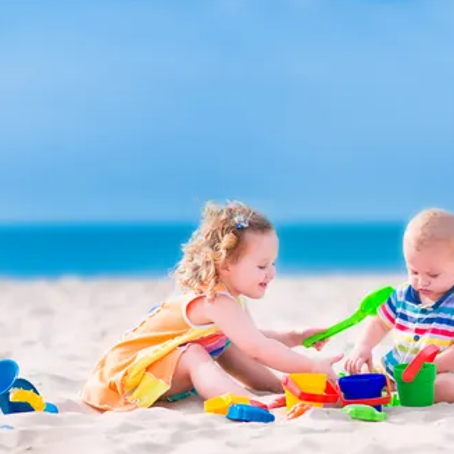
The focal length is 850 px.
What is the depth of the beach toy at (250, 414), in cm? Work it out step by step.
Edge pixels: (226, 414), (274, 417)
Physical size ≈ 17.3 cm
Size in pixels = √((274 - 226)² + (417 - 414)²) = 48 px
Distance = focal length · physical size / size in pixels = 850 · 17.3 / 48 = 306.4 cm
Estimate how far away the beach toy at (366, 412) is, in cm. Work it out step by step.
Edge pixels: (342, 409), (386, 417)
Physical size ≈ 15.9 cm
Size in pixels = √((386 - 342)² + (417 - 409)²) = 45 px
Distance = focal length · physical size / size in pixels = 850 · 15.9 / 45 = 300.3 cm
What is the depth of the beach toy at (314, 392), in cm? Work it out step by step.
Edge pixels: (284, 391), (338, 390)
Physical size ≈ 20.2 cm
Size in pixels = √((338 - 284)² + (391 - 390)²) = 54 px
Distance = focal length · physical size / size in pixels = 850 · 20.2 / 54 = 318.0 cm
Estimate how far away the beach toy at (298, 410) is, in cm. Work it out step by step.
Edge pixels: (287, 418), (311, 404)
Physical size ≈ 10.2 cm
Size in pixels = √((311 - 287)² + (418 - 404)²) = 28 px
Distance = focal length · physical size / size in pixels = 850 · 10.2 / 28 = 309.6 cm
